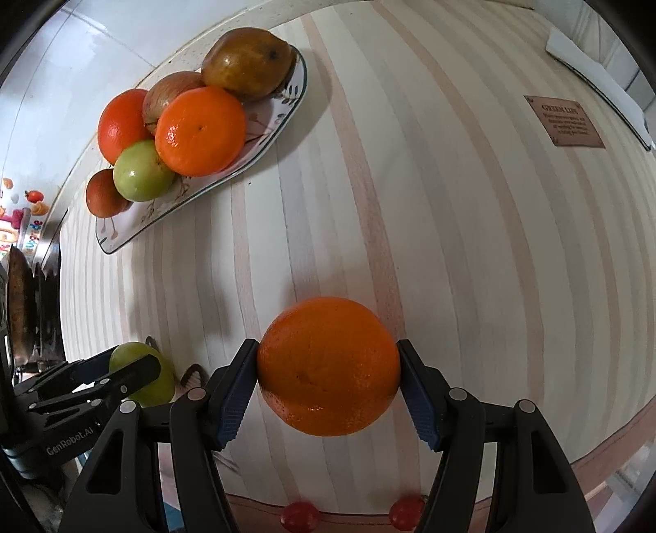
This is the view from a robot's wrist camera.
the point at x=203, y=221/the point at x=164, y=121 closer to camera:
the point at x=164, y=121
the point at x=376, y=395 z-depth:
3.4 inches
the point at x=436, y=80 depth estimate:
5.1 inches
